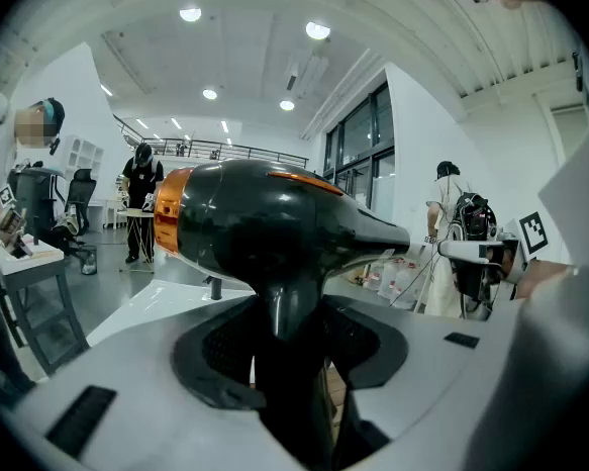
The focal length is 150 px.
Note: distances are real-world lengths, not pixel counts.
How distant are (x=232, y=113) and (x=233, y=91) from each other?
1.112m

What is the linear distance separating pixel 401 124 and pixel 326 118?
3.491 metres

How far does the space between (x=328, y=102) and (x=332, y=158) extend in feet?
6.265

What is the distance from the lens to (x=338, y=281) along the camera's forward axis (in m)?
2.202

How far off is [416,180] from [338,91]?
3.608 metres

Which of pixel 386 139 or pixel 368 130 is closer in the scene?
pixel 386 139

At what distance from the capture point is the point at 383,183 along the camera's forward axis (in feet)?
9.637

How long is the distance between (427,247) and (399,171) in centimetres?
145.1

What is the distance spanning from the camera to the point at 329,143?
206.02 inches

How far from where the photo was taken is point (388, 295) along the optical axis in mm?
1662

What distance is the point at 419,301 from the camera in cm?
116.9

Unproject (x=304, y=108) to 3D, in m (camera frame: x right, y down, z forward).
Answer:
(0.441, -4.979, 4.821)

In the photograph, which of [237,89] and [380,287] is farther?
[237,89]

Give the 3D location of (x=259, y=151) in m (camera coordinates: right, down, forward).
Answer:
(-1.512, -3.614, 5.827)

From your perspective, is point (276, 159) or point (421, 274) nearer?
point (421, 274)

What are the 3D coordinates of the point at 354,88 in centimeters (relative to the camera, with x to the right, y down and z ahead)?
(171.4, -402.8, 296.0)

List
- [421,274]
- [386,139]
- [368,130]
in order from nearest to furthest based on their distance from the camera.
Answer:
[421,274] → [386,139] → [368,130]

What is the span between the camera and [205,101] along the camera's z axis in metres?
4.345

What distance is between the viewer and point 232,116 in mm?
5255

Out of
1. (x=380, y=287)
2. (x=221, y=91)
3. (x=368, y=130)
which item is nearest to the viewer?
(x=380, y=287)

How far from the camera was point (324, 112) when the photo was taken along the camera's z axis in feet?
13.987

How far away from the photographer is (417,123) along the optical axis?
1677 mm

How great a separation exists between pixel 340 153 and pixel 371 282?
4319 mm
